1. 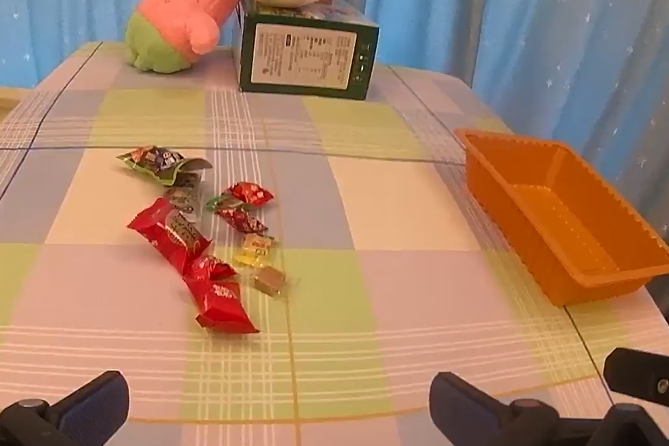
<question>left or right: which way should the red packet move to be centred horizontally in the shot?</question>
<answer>right</answer>
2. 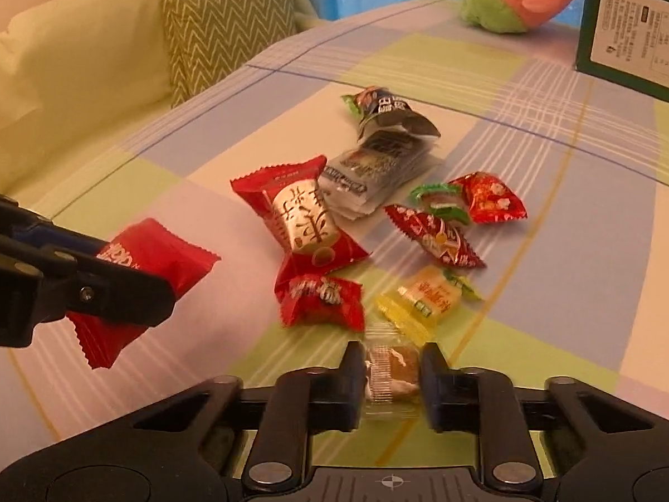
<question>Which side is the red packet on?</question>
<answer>right</answer>
